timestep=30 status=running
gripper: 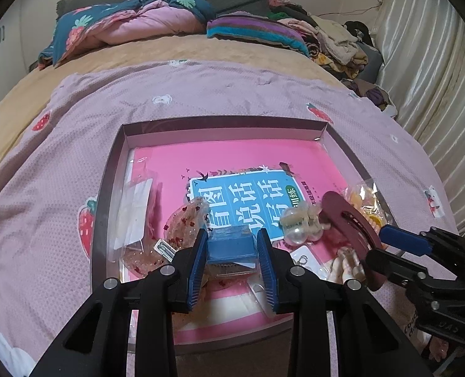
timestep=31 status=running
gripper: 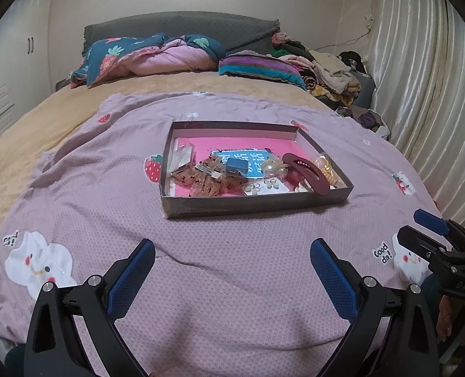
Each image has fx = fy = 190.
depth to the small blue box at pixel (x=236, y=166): 0.267 m
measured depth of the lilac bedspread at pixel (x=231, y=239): 0.228 m
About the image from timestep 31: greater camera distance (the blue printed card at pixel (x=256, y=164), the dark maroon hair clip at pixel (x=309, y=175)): the blue printed card
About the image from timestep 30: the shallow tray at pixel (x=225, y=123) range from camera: 0.239 m
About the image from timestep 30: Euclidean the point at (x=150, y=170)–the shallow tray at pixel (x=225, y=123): 0.111 m
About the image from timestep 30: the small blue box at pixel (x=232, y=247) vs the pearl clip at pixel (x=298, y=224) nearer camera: the small blue box
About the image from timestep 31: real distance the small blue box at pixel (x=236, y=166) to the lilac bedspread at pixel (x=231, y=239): 0.103 m
